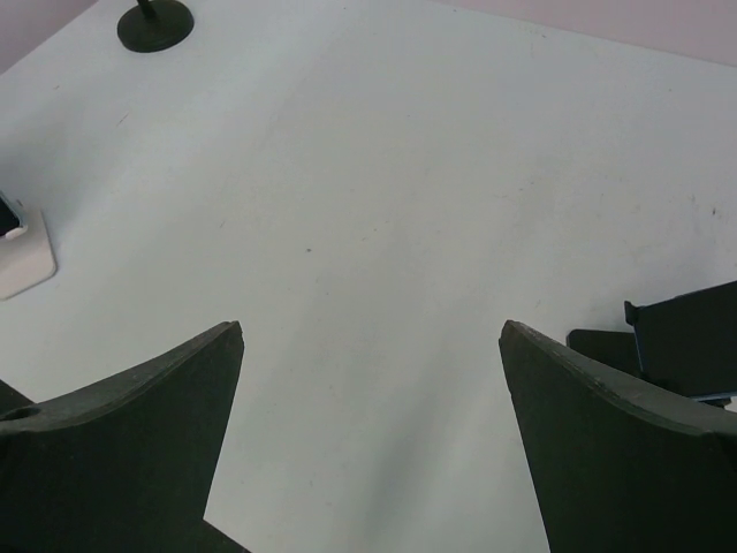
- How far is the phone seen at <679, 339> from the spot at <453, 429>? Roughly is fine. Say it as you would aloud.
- Seventeen centimetres.
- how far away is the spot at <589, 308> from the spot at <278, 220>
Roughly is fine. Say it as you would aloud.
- Thirty-two centimetres.
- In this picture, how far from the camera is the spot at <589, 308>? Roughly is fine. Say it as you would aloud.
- Forty centimetres.
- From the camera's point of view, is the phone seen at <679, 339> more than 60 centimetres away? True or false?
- False.
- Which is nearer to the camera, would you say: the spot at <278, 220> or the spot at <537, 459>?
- The spot at <537, 459>.
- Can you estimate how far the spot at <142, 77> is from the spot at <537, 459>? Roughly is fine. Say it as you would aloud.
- Sixty-nine centimetres.
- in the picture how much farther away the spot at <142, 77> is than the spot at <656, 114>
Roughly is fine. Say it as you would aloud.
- Eleven centimetres.
